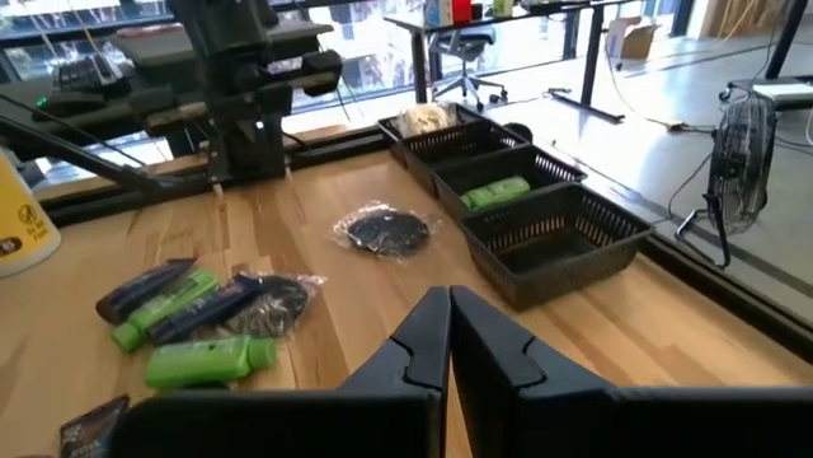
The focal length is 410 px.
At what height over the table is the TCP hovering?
208 mm
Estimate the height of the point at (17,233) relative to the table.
43 mm
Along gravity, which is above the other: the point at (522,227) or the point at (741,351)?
The point at (522,227)
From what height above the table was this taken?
286 mm
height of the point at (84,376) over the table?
0 mm
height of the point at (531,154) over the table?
42 mm
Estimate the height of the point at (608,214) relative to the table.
41 mm
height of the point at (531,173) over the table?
20 mm
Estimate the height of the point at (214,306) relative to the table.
20 mm
